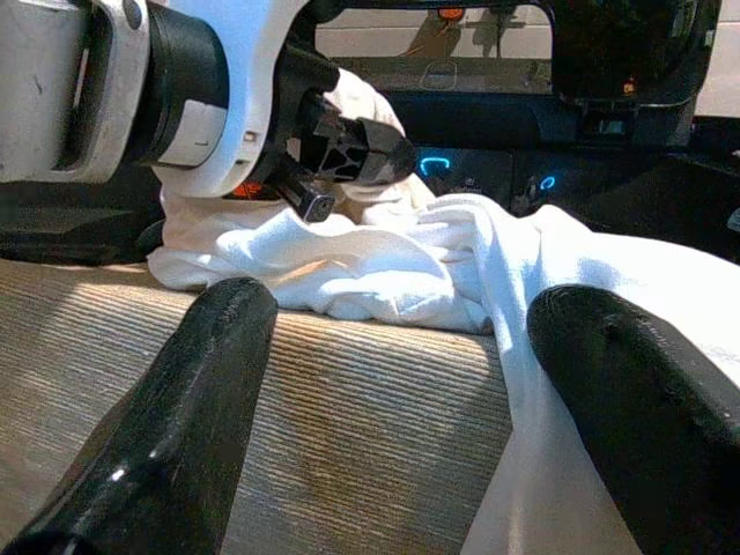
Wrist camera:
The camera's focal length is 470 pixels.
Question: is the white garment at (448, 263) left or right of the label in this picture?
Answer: Right

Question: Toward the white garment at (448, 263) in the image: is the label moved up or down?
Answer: Down

